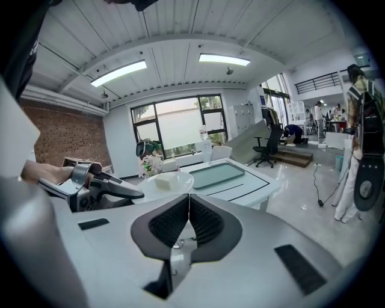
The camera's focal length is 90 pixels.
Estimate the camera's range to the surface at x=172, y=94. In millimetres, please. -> 2891
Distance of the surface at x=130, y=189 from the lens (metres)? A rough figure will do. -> 0.15
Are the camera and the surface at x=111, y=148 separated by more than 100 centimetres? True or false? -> true
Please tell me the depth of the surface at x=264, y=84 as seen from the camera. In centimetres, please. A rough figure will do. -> 346
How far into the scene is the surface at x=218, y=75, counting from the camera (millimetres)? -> 2495
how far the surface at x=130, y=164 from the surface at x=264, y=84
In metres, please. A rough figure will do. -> 7.53
